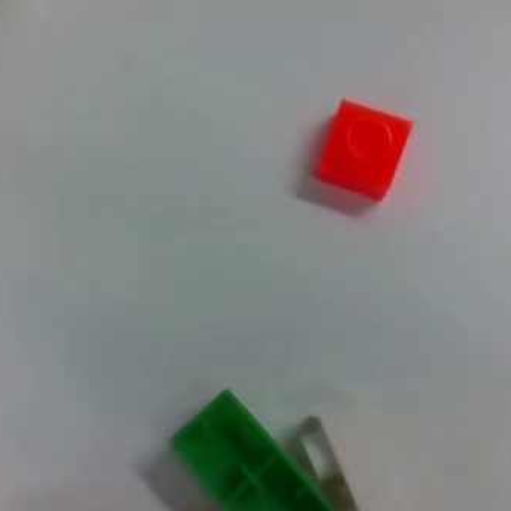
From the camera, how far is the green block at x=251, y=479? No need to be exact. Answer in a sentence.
Along the camera's viewing axis, the green block at x=251, y=479 is 7 in out.

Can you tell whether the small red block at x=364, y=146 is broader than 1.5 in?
no

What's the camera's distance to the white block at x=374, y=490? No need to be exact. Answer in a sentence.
In camera coordinates, the white block at x=374, y=490 has a depth of 7 in.

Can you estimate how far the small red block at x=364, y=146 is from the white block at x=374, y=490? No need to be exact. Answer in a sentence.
The direct distance between the white block at x=374, y=490 and the small red block at x=364, y=146 works out to 3 in.

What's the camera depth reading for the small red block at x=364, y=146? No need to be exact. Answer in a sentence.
In camera coordinates, the small red block at x=364, y=146 has a depth of 8 in.

